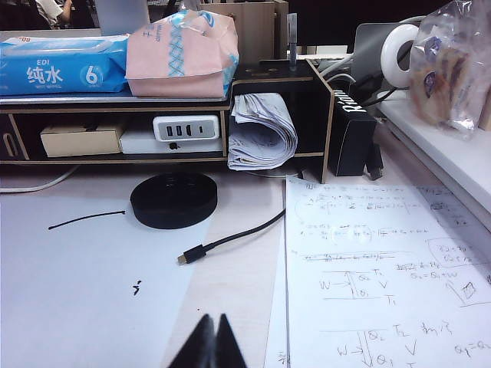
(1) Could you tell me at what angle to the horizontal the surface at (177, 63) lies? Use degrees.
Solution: 43
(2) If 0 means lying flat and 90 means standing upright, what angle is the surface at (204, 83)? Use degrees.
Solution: 82
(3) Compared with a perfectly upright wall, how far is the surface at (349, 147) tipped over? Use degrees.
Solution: 2
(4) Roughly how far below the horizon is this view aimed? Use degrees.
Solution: 31
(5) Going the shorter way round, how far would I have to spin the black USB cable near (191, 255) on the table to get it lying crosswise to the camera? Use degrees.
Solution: 33
